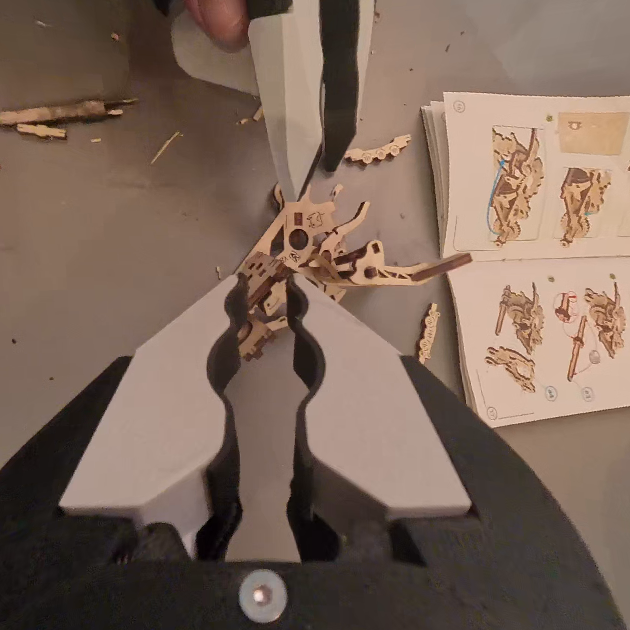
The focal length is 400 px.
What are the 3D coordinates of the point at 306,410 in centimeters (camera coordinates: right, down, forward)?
(-0.3, 1.9, 8.1)

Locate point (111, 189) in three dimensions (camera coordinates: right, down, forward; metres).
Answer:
(-0.093, -0.057, 0.171)

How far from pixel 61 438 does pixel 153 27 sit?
20.1 cm

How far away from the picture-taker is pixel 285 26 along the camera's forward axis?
0.12 metres

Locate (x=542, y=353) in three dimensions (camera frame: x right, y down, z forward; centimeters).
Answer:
(11.8, 2.0, 23.2)

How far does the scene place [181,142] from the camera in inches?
7.25

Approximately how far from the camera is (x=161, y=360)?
88mm

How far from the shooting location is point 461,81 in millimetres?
245

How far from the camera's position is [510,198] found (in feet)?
0.76

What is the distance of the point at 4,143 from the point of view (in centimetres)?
15.7

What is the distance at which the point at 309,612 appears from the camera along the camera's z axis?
0.05 meters

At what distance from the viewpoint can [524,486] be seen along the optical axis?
0.07m

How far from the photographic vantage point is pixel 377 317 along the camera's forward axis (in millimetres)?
210

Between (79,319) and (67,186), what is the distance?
0.192 feet

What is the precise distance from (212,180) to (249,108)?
0.04m
